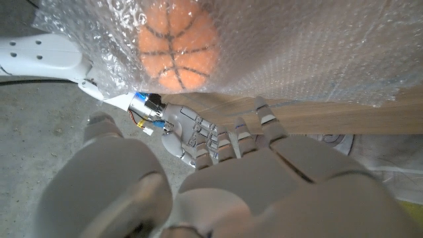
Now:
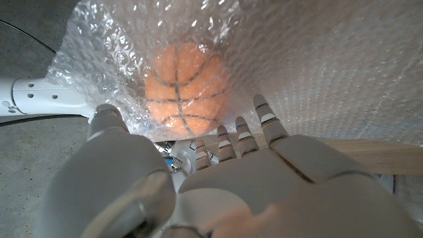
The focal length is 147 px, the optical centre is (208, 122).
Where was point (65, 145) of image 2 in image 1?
[53, 109]
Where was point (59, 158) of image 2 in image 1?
[48, 122]
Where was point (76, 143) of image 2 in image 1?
[65, 106]
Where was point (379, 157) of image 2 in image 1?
[344, 118]
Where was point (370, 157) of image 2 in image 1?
[337, 119]
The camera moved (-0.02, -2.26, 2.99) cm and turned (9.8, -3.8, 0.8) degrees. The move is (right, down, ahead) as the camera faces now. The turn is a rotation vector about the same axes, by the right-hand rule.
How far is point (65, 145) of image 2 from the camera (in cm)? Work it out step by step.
Match in image 1: (53, 109)
Lens distortion: small
Corrected for the turn = (53, 109) rotated by (-9.8, 3.8, -0.8) degrees = (72, 136)
Shift in y = 136 - 145 = -9 px, too small to triangulate
Depth by eye ≈ 58.0 cm
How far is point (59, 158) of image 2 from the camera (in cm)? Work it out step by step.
Match in image 1: (48, 122)
Lens distortion: small
Corrected for the turn = (48, 122) rotated by (-9.8, 3.8, -0.8) degrees = (66, 149)
Shift in y = 149 - 158 = -9 px, too small to triangulate
Depth by eye ≈ 56.4 cm
